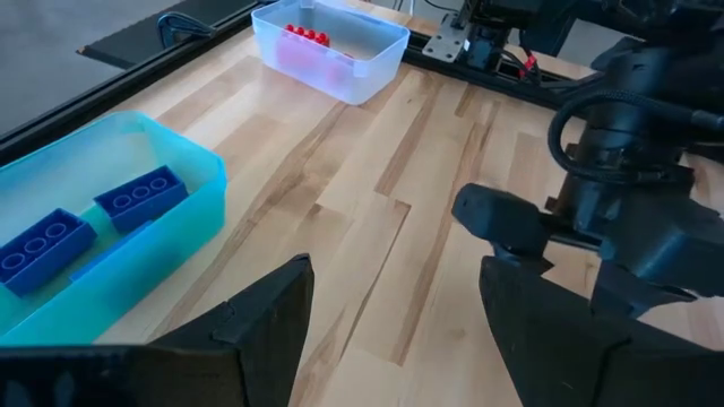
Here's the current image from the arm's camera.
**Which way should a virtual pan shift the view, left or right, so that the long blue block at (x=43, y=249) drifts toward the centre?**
Left.

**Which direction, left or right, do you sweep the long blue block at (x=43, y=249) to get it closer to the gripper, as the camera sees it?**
Right.

